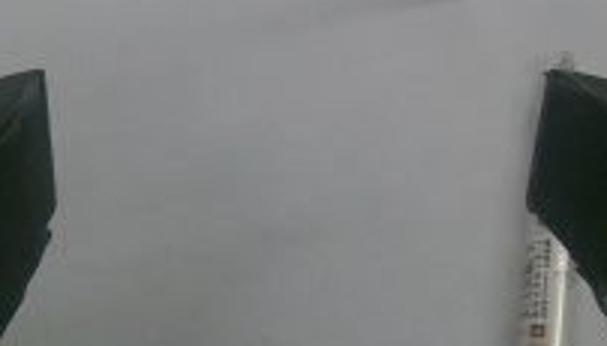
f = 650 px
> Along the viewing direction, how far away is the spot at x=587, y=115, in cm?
Approximately 9.3 centimetres.
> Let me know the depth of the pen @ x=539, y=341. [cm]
Roughly 15.1 centimetres from the viewpoint.
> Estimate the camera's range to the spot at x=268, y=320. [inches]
Maybe 5.6 inches.
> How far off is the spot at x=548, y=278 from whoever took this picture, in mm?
159 millimetres or so.
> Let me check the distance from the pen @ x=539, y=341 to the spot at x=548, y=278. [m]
Roughly 0.015 metres in a straight line.
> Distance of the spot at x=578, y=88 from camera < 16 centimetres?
Yes
